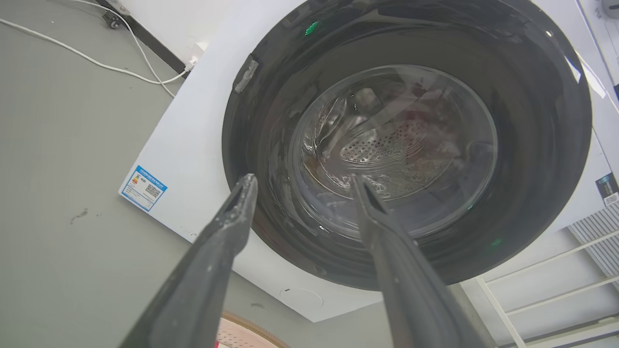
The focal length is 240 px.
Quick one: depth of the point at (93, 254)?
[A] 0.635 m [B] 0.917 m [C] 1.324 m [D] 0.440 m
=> D
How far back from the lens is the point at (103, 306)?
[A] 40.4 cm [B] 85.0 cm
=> A
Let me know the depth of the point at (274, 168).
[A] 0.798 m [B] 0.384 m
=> B
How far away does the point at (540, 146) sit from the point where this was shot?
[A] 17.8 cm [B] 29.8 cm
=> B
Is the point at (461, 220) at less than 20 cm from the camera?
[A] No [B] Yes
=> A
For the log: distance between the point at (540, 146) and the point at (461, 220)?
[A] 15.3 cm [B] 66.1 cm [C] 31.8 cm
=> A
